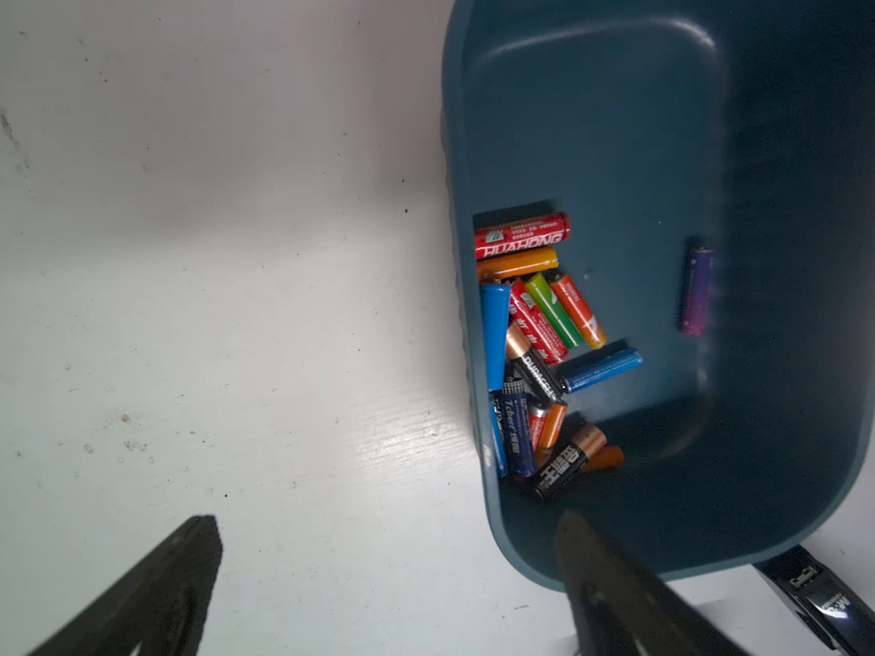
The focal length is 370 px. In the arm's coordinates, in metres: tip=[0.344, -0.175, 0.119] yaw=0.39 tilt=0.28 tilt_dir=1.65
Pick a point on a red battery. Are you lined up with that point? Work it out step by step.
Red battery: pixel (530, 320)
Where the gripper would land: (375, 379)
Error right in the image ≈ 0.078 m
Error up in the image ≈ 0.033 m
Image right, in the arm's axes = (cos(yaw), sin(yaw)) = (cos(0.39), sin(0.39)) = (0.925, 0.380)
Image up, in the arm's axes = (-sin(yaw), cos(yaw)) = (-0.380, 0.925)
Move = error right × image right + error up × image up = 0.078 × (0.925, 0.380) + 0.033 × (-0.380, 0.925) = (0.060, 0.060) m
Target = tip + move = (0.344, -0.175) + (0.060, 0.060) = (0.404, -0.115) m
Length of the move = √(0.060² + 0.060²) = 0.085 m
Lined up (within 0.02 m)? 0.085 ≥ 0.02, so no
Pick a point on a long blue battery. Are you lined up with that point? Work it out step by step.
Long blue battery: pixel (512, 397)
Where the gripper would land: (375, 379)
Error right in the image ≈ 0.071 m
Error up in the image ≈ -0.006 m
Image right, in the arm's axes = (cos(yaw), sin(yaw)) = (cos(0.39), sin(0.39)) = (0.925, 0.380)
Image up, in the arm's axes = (-sin(yaw), cos(yaw)) = (-0.380, 0.925)
Move = error right × image right + error up × image up = 0.071 × (0.925, 0.380) + (-0.006) × (-0.380, 0.925) = (0.068, 0.021) m
Target = tip + move = (0.344, -0.175) + (0.068, 0.021) = (0.412, -0.154) m
Length of the move = √(0.068² + 0.021²) = 0.071 m
Lined up (within 0.02 m)? 0.071 ≥ 0.02, so no
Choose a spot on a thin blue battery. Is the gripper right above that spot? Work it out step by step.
Thin blue battery: pixel (493, 292)
Where the gripper would land: (375, 379)
Error right in the image ≈ 0.055 m
Error up in the image ≈ 0.047 m
Image right, in the arm's axes = (cos(yaw), sin(yaw)) = (cos(0.39), sin(0.39)) = (0.925, 0.380)
Image up, in the arm's axes = (-sin(yaw), cos(yaw)) = (-0.380, 0.925)
Move = error right × image right + error up × image up = 0.055 × (0.925, 0.380) + 0.047 × (-0.380, 0.925) = (0.033, 0.064) m
Target = tip + move = (0.344, -0.175) + (0.033, 0.064) = (0.377, -0.111) m
Length of the move = √(0.033² + 0.064²) = 0.072 m
Lined up (within 0.02 m)? 0.072 ≥ 0.02, so no
